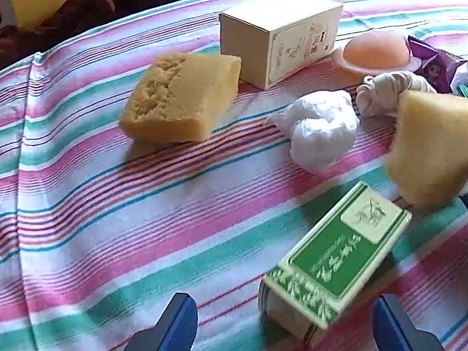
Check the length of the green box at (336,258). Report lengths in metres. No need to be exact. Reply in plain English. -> Around 0.07 meters, longest side.
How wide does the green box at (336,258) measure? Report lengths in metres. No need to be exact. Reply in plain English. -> Roughly 0.03 meters.
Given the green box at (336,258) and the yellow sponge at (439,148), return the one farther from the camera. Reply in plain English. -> It's the yellow sponge.
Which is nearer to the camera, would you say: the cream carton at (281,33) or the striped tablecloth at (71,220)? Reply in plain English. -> The striped tablecloth is nearer the lens.
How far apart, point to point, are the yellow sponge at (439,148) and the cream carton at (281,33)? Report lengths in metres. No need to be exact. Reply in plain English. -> Around 0.13 meters.
